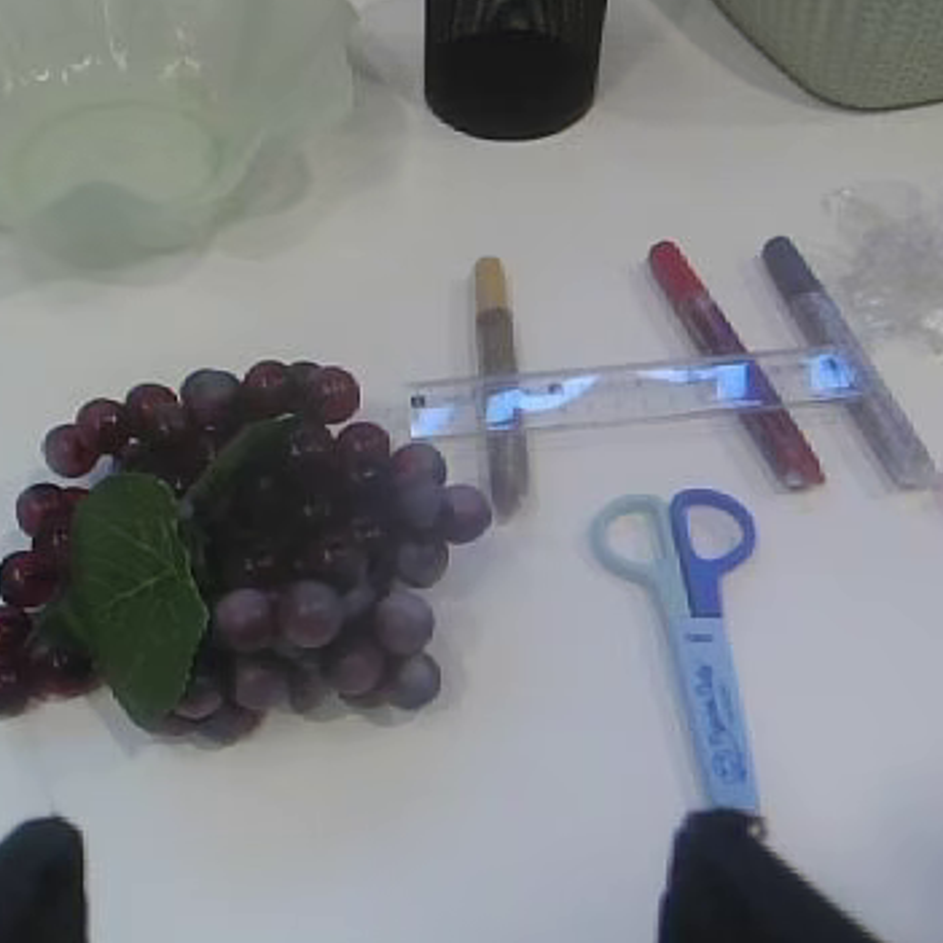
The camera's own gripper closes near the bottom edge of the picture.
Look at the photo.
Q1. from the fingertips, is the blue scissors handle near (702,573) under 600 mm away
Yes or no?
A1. yes

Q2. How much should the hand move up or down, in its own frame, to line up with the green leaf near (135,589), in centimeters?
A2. down: 7.3

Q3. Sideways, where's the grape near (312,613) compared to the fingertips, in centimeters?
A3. left: 1.4

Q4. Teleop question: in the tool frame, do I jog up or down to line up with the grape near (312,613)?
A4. down

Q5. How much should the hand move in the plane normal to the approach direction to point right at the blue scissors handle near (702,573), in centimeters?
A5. right: 11.2, down: 8.8

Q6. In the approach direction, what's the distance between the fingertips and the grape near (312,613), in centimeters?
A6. 23.4

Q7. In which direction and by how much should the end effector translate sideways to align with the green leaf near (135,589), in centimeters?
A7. left: 6.5

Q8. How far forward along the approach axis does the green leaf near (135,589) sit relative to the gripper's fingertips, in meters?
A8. 0.252

